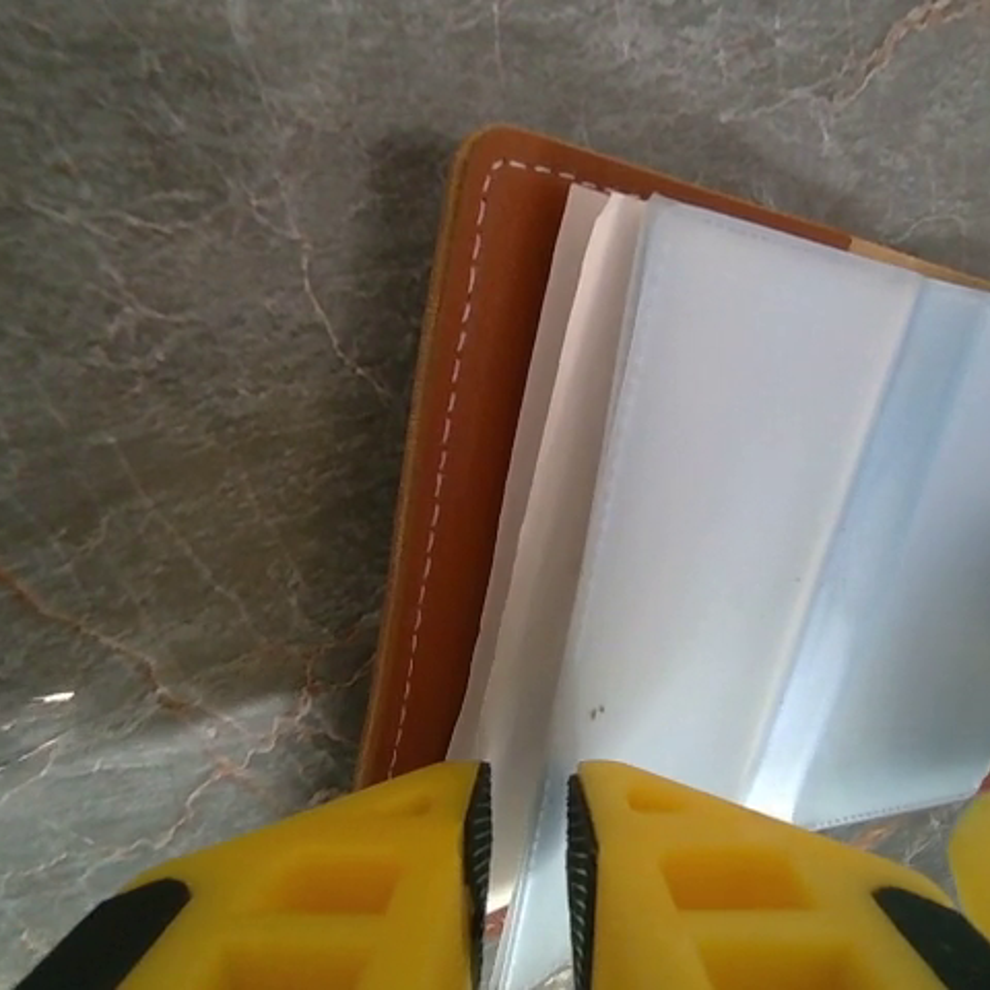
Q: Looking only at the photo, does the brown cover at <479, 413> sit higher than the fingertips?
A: yes
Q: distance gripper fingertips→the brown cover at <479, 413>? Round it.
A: roughly 4 cm
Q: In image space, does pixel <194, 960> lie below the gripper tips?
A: yes
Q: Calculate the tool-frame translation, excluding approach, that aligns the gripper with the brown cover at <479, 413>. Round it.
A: 1 cm to the left; 4 cm up
